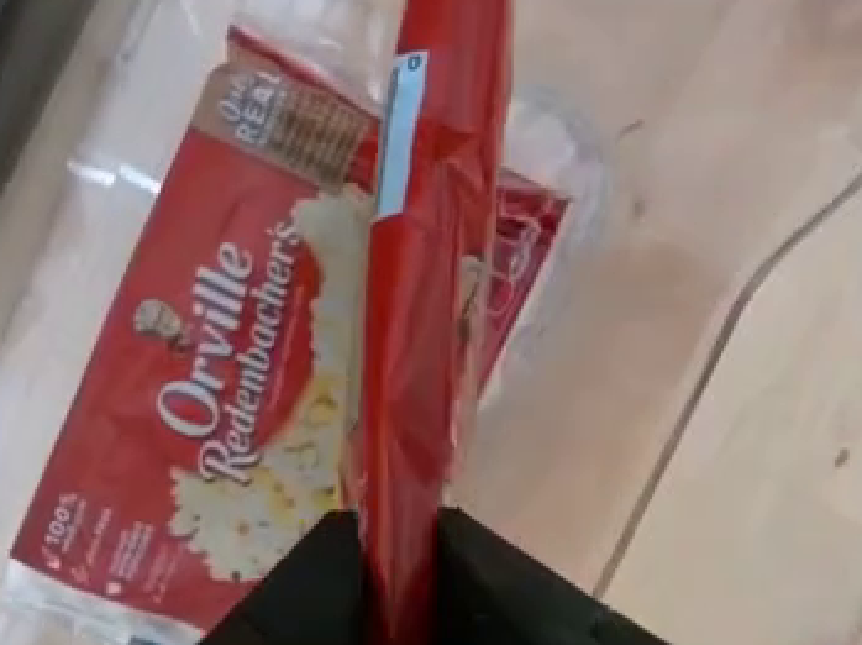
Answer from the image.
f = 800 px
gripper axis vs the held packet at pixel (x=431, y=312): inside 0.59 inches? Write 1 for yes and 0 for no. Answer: 0
